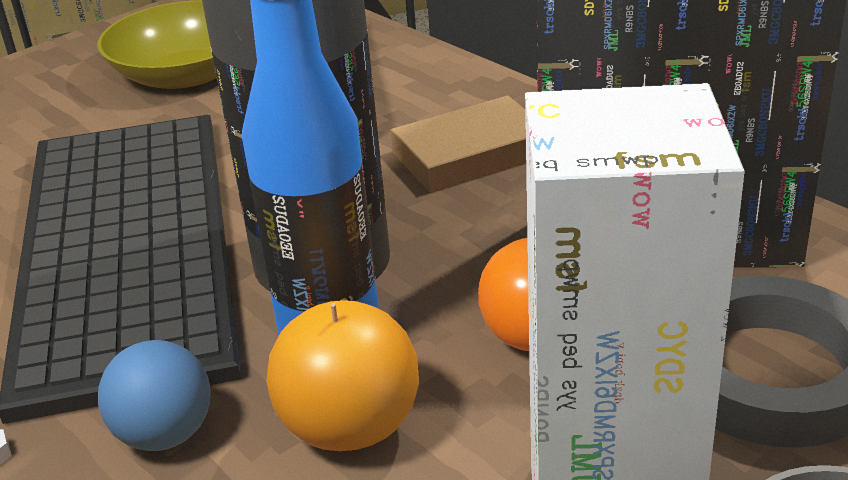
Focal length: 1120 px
range to the keyboard at 118,263 (mm) = 702
Euclidean distance the bowl at 161,46 to the keyboard at 118,263 (mm) = 335
distance camera to the box at 628,279 (mm) = 409
more distant: the bowl at 161,46 or the point at 39,164 = bowl at 161,46
